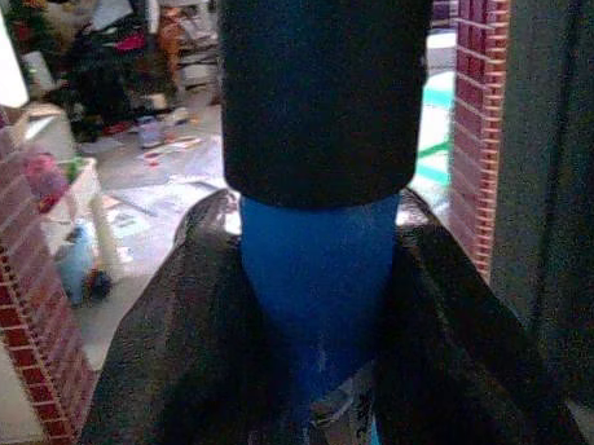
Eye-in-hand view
Between the point at column 532, row 259 and the blue handle at column 320, row 325, how far is it, in millimetres?
Answer:
938 mm
Between the point at column 227, row 114 and the point at column 462, row 161, how far is it, in millimetres?
Answer:
913 mm
Between the point at column 549, row 18 and the point at column 53, row 441, how far is it, in millimetres?
Answer:
1119 mm
Between the point at column 583, row 92 and the point at column 331, row 401, how far is it, in millimetres?
Answer:
821 mm
Give me the depth of the blue handle at column 320, row 325. I need it in millimetres.
Answer:
67 mm
From the camera, how far is the point at column 532, row 259, in millimetres?
Answer:
916 mm
Compute the depth of the point at column 462, row 161 in camera coordinates. I need it in millimetres.
Answer:
921 mm
